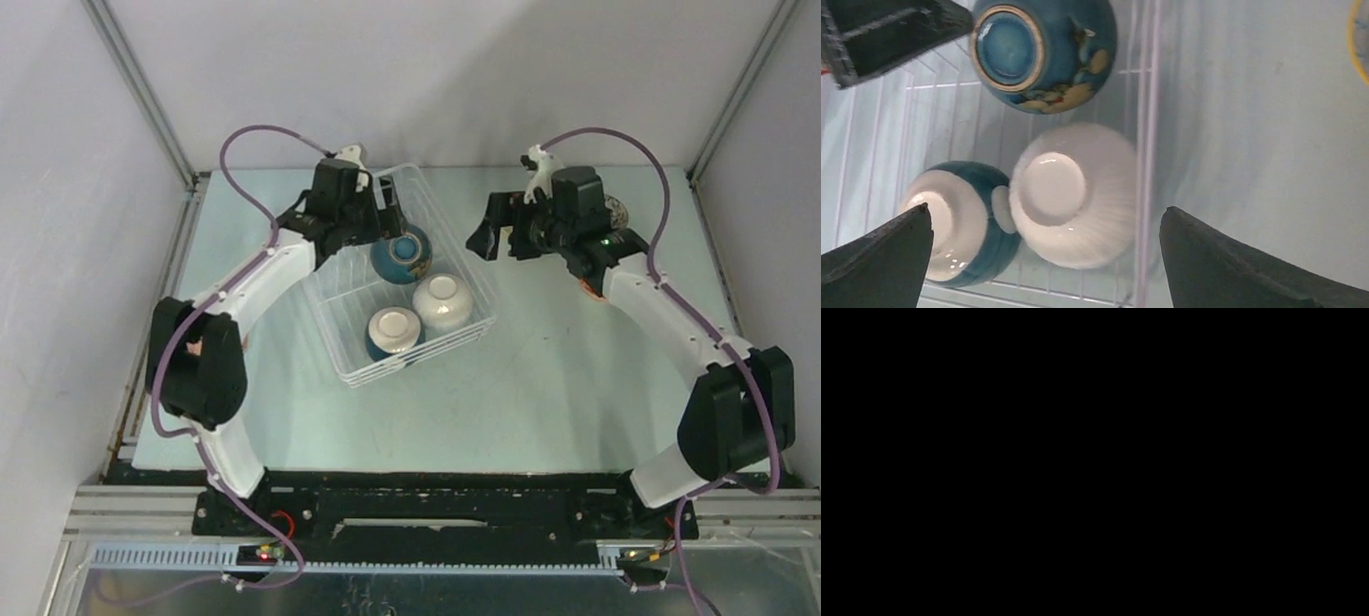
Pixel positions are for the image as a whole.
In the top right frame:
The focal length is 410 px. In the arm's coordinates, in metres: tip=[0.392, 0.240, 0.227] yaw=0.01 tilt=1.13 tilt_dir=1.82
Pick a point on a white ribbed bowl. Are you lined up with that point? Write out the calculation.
White ribbed bowl: at (1072, 193)
Going straight down, the gripper lands at: (1145, 227)
Error right in the image ≈ -0.040 m
Error up in the image ≈ 0.021 m
Image right, in the arm's axes = (cos(yaw), sin(yaw)) = (cos(0.01), sin(0.01)) = (1.000, 0.010)
Image up, in the arm's axes = (-sin(yaw), cos(yaw)) = (-0.010, 1.000)
Move = error right × image right + error up × image up = -0.040 × (1.000, 0.010) + 0.021 × (-0.010, 1.000) = (-0.040, 0.021) m
Target = tip + move = (0.392, 0.240) + (-0.040, 0.021) = (0.352, 0.261) m
Distance to move = √((-0.040)² + 0.021²) = 0.045 m
Lined up (within 0.02 m)? 0.045 ≥ 0.02, so no
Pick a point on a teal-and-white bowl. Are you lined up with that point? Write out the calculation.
Teal-and-white bowl: at (961, 218)
Going straight down, the gripper lands at: (1145, 227)
Error right in the image ≈ -0.138 m
Error up in the image ≈ 0.008 m
Image right, in the arm's axes = (cos(yaw), sin(yaw)) = (cos(0.01), sin(0.01)) = (1.000, 0.010)
Image up, in the arm's axes = (-sin(yaw), cos(yaw)) = (-0.010, 1.000)
Move = error right × image right + error up × image up = -0.138 × (1.000, 0.010) + 0.008 × (-0.010, 1.000) = (-0.138, 0.007) m
Target = tip + move = (0.392, 0.240) + (-0.138, 0.007) = (0.254, 0.247) m
Distance to move = √((-0.138)² + 0.007²) = 0.138 m
Lined up (within 0.02 m)? 0.138 ≥ 0.02, so no
